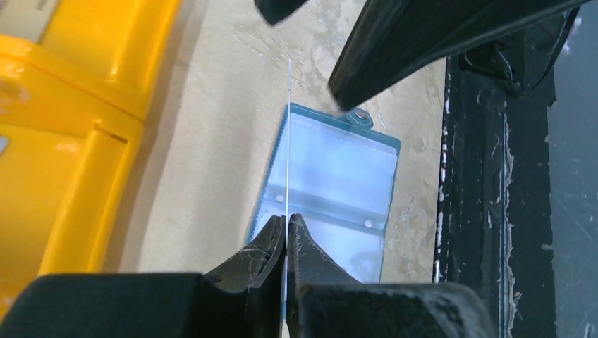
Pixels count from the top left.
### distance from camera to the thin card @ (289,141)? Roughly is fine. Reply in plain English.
The thin card @ (289,141) has a depth from the camera of 23 centimetres.

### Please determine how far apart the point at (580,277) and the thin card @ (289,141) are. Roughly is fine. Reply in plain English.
The Euclidean distance from the point at (580,277) to the thin card @ (289,141) measures 28 centimetres.

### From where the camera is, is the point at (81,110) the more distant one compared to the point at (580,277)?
no

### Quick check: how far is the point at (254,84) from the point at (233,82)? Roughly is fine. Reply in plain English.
In the real scene, the point at (254,84) and the point at (233,82) are separated by 2 centimetres, point to point.

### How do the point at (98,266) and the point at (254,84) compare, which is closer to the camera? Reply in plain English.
Of the point at (98,266) and the point at (254,84), the lower depth value goes to the point at (98,266).

